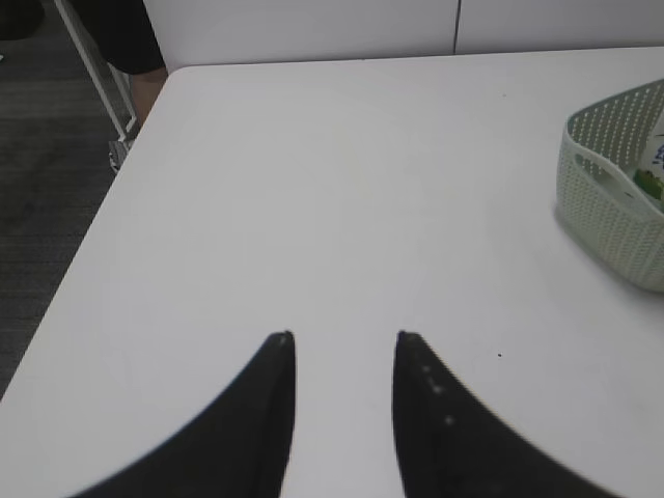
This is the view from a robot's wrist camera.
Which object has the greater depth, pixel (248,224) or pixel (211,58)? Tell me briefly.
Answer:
That's pixel (211,58).
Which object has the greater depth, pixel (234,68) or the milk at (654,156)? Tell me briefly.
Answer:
That's pixel (234,68).
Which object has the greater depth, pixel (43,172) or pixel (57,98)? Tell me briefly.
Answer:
That's pixel (57,98).
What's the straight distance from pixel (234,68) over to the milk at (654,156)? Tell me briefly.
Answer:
50.1 cm or so.
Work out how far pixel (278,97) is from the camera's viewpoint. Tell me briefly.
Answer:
Its depth is about 63.2 cm.
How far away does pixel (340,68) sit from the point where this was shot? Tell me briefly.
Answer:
Somewhere near 66.3 cm.
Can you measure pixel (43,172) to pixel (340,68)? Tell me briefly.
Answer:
Somewhere around 142.8 cm.
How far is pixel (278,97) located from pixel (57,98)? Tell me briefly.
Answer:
Roughly 174.4 cm.
